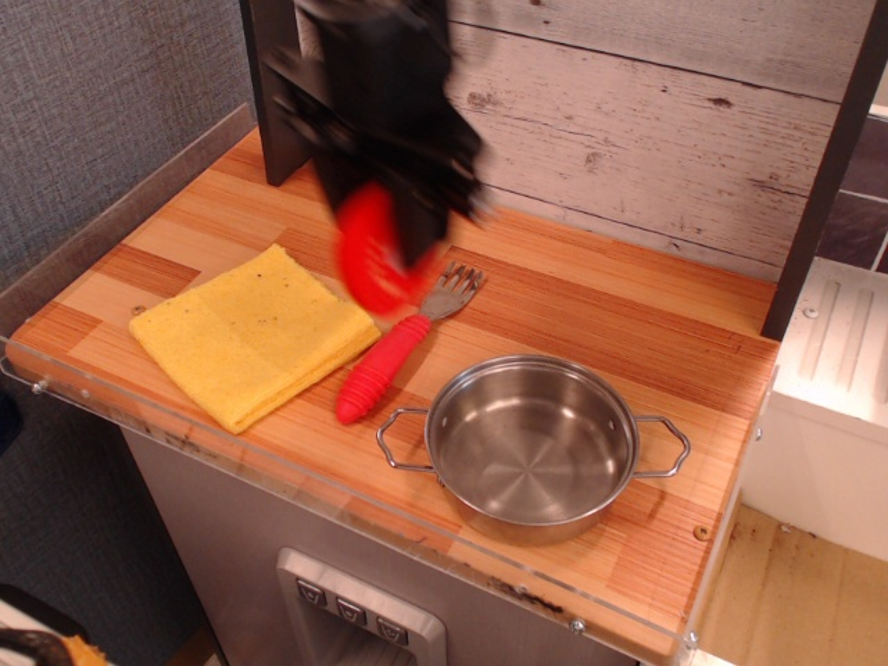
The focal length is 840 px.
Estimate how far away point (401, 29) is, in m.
0.29
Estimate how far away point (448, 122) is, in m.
0.31
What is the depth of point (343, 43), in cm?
29.1
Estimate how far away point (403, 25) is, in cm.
29.2
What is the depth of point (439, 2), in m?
0.30
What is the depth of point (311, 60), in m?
0.34
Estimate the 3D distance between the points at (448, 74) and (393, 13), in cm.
5.0
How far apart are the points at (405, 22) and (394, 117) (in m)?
0.03
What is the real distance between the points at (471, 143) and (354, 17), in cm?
5.7
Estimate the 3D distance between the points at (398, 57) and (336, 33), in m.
0.02
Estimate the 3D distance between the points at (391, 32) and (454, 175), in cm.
5.5
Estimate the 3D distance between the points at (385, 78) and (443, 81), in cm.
3.3
